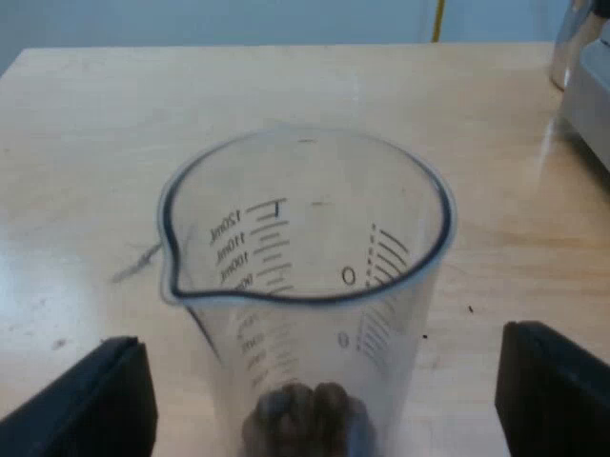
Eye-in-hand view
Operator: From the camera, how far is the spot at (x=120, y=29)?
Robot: Around 90.1 cm.
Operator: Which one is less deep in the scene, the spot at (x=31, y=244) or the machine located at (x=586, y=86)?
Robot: The spot at (x=31, y=244), I think.
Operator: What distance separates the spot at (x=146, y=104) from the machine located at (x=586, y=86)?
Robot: Straight line: 25.9 cm.
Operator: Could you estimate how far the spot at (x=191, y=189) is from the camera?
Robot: Close to 11.5 cm.
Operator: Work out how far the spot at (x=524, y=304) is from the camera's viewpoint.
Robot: Maybe 24.0 cm.
